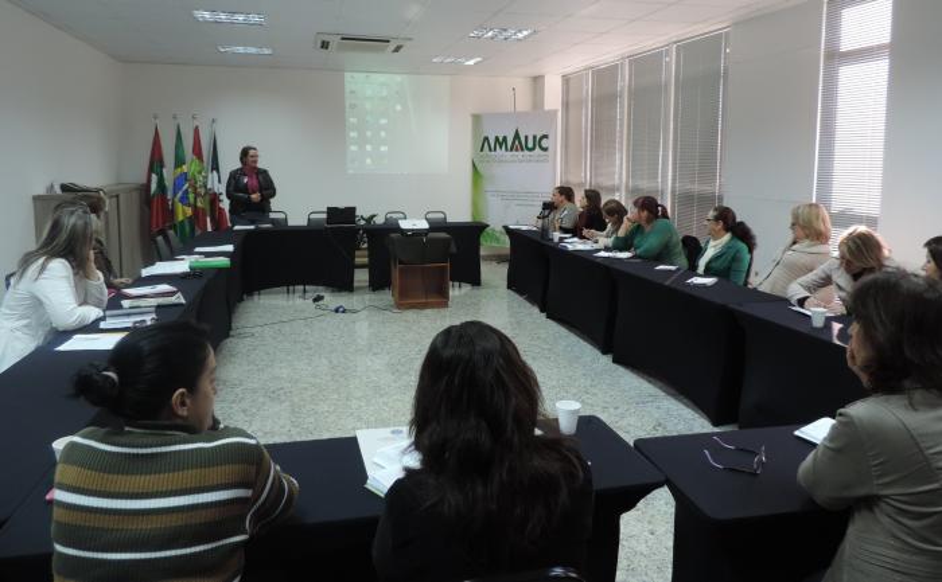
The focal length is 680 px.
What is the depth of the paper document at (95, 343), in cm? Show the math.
Endpoints: (55, 349), (127, 332)
Actual size ~ 30.5 cm
Size in pixels = sqrt((127 - 55)**2 + (349 - 332)**2) = 74 px
Depth = focal length * actual size / size in pixels = 680 * 30.5 / 74 = 280.3 cm
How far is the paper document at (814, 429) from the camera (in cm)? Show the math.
Endpoints: (797, 437), (834, 419)
Actual size ~ 12.1 cm
Size in pixels = sqrt((834 - 797)**2 + (437 - 419)**2) = 41 px
Depth = focal length * actual size / size in pixels = 680 * 12.1 / 41 = 200.7 cm
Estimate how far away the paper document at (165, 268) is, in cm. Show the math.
Endpoints: (141, 270), (189, 266)
Actual size ~ 33.8 cm
Size in pixels = sqrt((189 - 141)**2 + (270 - 266)**2) = 48 px
Depth = focal length * actual size / size in pixels = 680 * 33.8 / 48 = 478.8 cm
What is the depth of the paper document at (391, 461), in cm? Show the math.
Endpoints: (382, 427), (382, 497)
Actual size ~ 18.0 cm
Size in pixels = 497 - 427 = 70 px
Depth = focal length * actual size / size in pixels = 680 * 18.0 / 70 = 174.9 cm
